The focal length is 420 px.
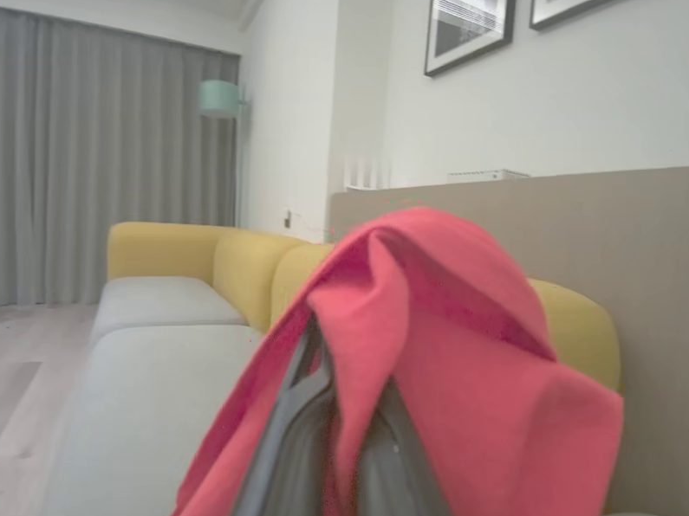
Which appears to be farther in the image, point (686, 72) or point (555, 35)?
point (555, 35)

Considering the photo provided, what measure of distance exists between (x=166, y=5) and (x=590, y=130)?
3.365m

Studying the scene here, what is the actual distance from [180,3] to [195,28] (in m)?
0.198

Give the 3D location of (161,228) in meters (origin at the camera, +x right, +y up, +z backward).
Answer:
(-1.151, 0.183, -2.651)

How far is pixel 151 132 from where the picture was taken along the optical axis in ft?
10.920

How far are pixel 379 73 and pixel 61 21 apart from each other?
8.450 feet

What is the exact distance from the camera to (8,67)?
2887mm

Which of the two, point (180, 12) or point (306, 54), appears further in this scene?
point (180, 12)

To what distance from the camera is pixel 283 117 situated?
249.5cm

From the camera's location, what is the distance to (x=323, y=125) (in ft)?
6.489

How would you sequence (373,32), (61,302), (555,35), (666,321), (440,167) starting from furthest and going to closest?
(61,302) > (373,32) > (440,167) > (555,35) > (666,321)

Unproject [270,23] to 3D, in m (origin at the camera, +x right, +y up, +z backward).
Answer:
(-0.473, 1.506, -2.779)

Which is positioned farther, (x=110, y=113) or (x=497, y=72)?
(x=110, y=113)

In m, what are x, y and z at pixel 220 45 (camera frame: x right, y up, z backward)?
(-1.002, 1.723, -3.484)

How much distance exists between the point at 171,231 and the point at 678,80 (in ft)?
8.230

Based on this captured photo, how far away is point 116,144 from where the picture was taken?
3221 mm

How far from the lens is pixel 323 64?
200.0 centimetres

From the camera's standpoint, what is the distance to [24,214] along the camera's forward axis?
117.13 inches

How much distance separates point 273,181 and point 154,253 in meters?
0.863

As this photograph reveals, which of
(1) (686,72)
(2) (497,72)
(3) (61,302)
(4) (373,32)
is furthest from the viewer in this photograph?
(3) (61,302)

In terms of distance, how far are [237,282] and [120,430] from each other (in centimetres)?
129.9

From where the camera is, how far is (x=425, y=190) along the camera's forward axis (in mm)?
1303

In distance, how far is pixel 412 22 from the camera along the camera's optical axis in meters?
1.847
